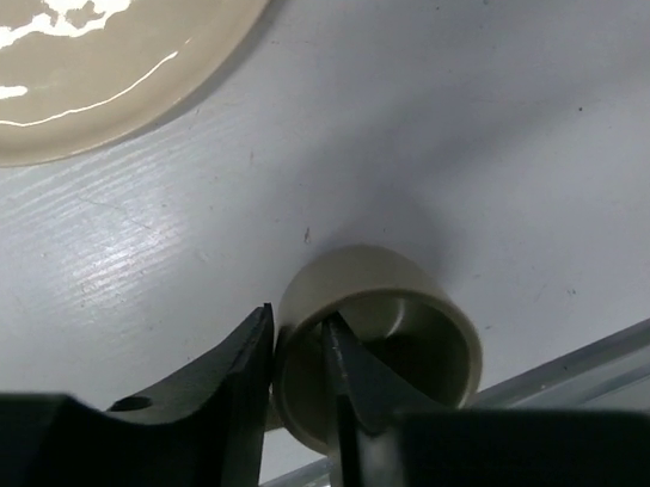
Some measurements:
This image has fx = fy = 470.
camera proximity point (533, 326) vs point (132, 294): point (132, 294)
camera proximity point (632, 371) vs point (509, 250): point (509, 250)
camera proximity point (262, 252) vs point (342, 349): point (342, 349)
